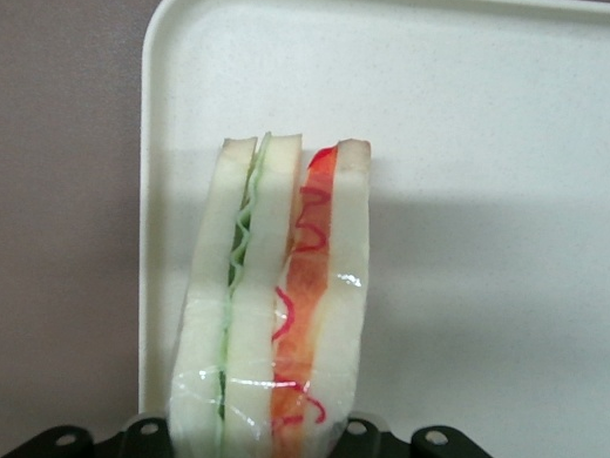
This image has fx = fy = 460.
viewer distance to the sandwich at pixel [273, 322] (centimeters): 11.9
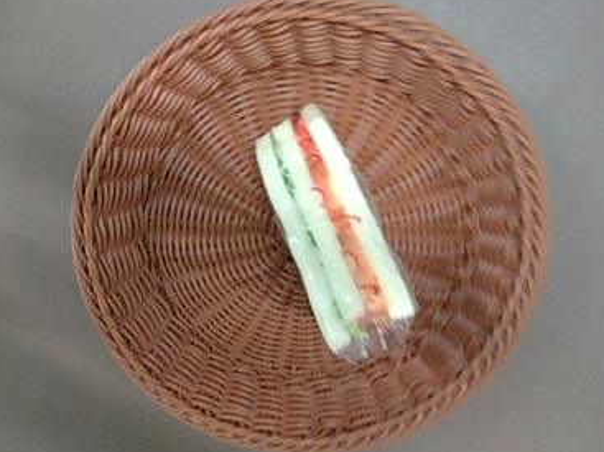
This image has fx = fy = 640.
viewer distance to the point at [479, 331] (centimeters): 42.0
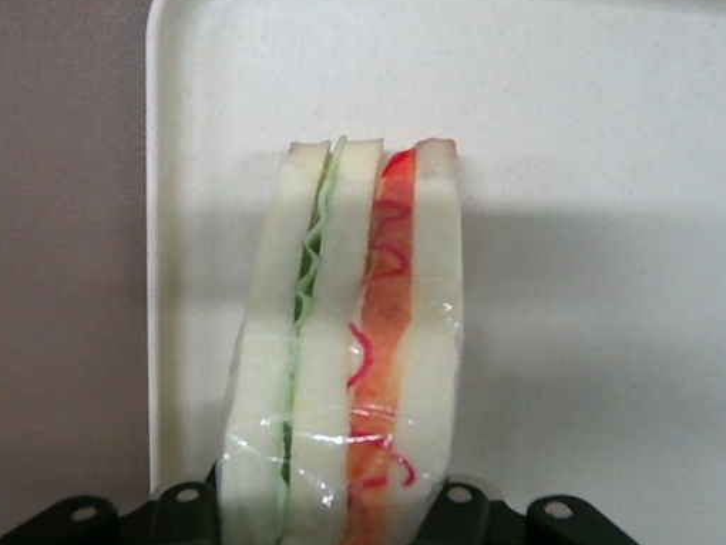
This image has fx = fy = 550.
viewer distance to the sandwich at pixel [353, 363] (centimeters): 12.0
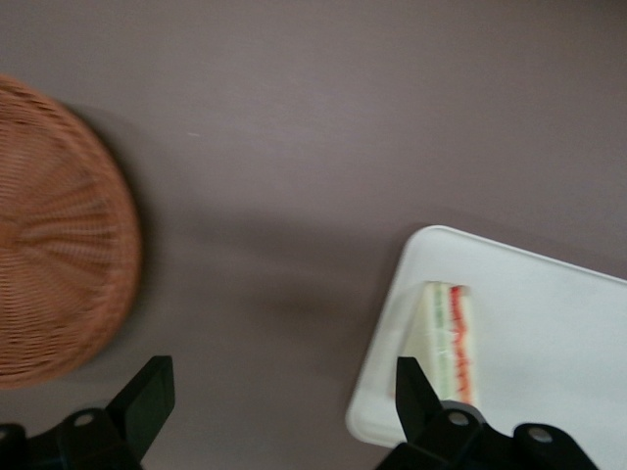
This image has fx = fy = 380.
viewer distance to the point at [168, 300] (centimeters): 40.8
